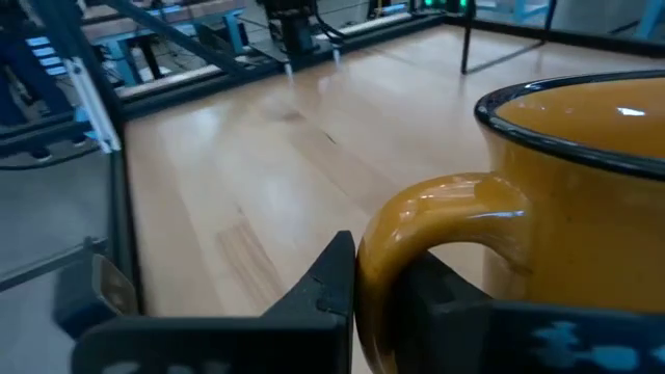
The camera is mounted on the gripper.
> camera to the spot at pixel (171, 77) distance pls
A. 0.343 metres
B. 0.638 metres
B
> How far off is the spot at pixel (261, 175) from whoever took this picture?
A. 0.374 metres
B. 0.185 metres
A
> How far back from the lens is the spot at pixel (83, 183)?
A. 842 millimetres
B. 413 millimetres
B
